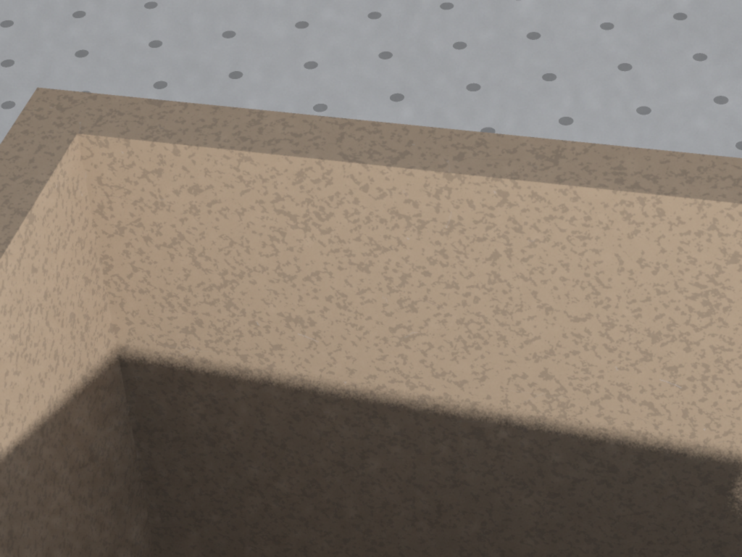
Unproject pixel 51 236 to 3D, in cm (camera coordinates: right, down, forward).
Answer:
(-4.7, -0.6, 30.7)

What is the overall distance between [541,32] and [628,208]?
0.346 metres

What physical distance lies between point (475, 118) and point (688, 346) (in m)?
0.299

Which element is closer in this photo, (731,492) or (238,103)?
(731,492)

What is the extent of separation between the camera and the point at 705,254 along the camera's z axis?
296 millimetres

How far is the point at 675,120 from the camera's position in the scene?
59.5 cm

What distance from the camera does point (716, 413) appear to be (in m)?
0.315

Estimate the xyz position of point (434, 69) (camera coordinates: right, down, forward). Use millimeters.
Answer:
(19, -63, 622)

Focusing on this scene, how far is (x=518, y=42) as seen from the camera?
63.0 cm

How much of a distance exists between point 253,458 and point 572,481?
0.055 meters

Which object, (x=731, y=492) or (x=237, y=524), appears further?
(x=237, y=524)

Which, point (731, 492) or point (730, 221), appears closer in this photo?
point (730, 221)

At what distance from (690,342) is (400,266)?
0.045m

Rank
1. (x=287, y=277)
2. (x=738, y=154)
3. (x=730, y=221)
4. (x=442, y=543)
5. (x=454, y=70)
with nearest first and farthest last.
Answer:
1. (x=730, y=221)
2. (x=287, y=277)
3. (x=442, y=543)
4. (x=738, y=154)
5. (x=454, y=70)

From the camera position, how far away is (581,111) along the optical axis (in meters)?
0.601

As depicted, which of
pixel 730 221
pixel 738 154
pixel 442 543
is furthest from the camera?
pixel 738 154

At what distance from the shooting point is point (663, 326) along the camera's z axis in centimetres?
30.7

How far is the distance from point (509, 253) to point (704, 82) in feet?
1.040

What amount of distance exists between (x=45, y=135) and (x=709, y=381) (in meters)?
0.107

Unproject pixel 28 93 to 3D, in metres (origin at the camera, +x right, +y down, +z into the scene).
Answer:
(-0.104, -0.056, 0.625)

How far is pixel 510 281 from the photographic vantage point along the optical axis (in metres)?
0.309

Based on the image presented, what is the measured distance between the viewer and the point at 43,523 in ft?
1.040

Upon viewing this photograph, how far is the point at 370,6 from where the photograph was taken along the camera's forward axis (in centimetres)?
65.1
